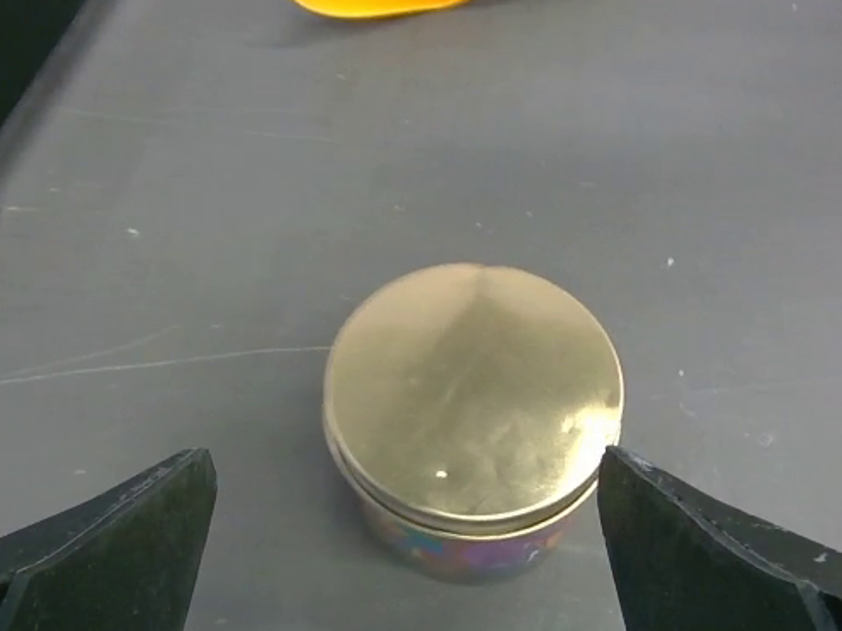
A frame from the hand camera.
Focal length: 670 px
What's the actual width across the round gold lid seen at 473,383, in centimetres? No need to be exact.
8 cm
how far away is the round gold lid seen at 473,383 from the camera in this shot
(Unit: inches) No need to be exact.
7 in
